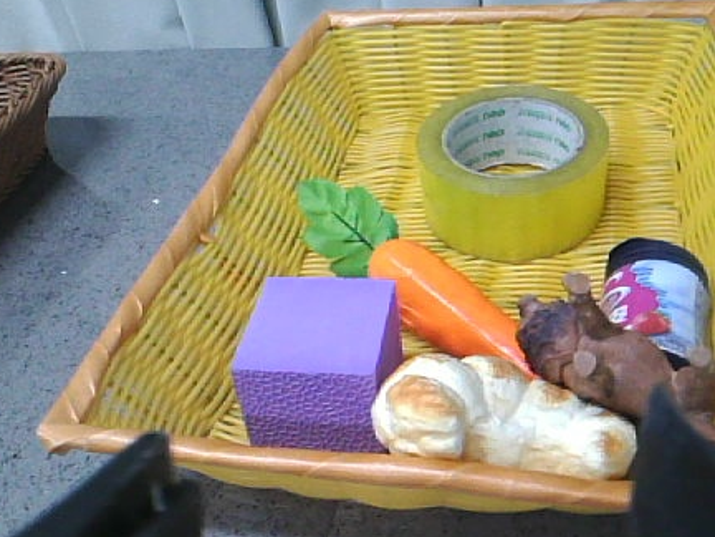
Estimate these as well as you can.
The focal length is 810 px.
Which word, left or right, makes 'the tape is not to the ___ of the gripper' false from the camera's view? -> right
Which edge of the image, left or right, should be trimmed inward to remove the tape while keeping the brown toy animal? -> left
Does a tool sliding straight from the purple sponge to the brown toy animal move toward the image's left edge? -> no
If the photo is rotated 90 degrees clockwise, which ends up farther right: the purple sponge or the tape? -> the tape
